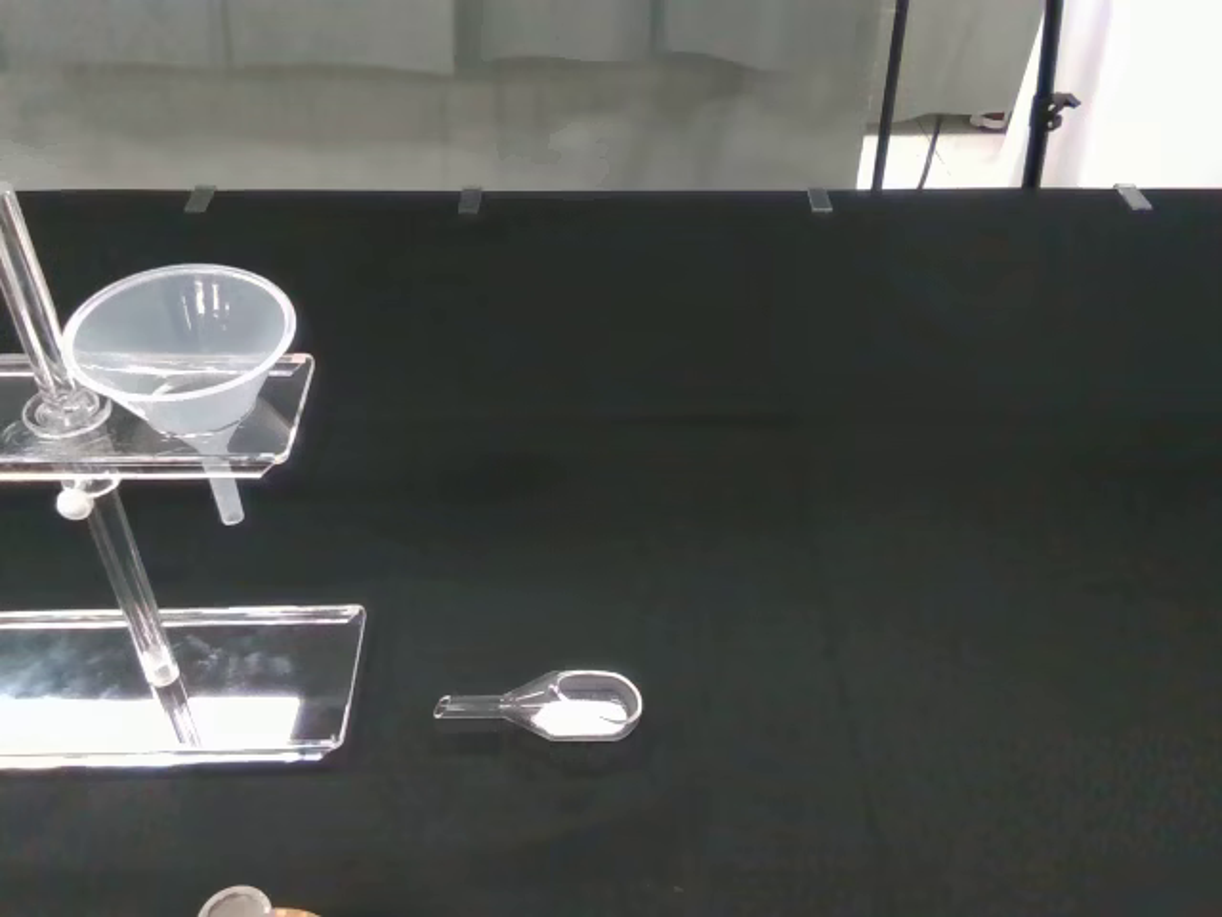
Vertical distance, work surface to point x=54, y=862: 0.0 cm.
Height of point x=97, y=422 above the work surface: 18.5 cm.
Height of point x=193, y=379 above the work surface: 19.0 cm.
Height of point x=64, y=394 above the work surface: 19.3 cm.
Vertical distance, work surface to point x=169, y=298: 21.6 cm.
